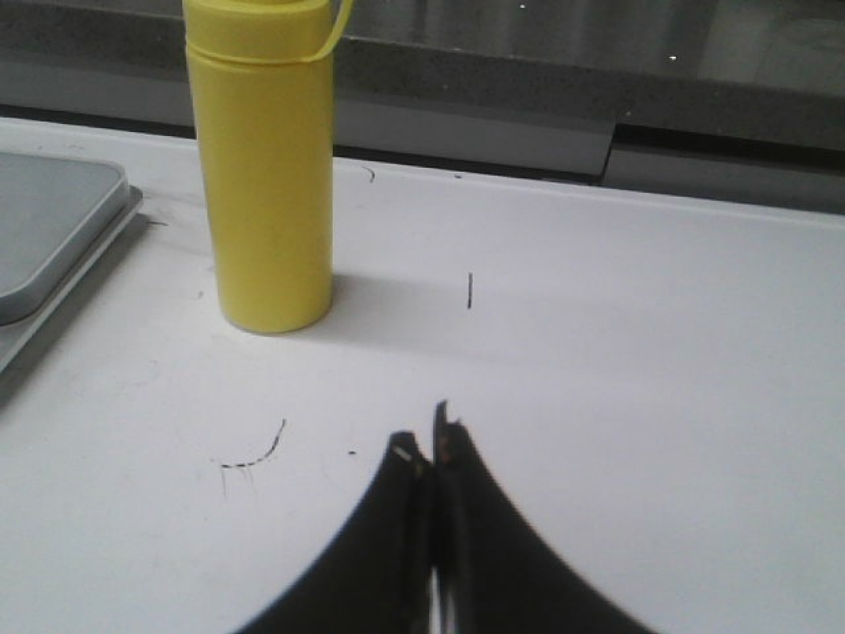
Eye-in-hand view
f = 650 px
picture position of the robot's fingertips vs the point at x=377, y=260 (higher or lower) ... Lower
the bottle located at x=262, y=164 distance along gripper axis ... 190 millimeters
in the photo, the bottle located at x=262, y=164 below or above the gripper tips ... Above
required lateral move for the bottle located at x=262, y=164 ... Left
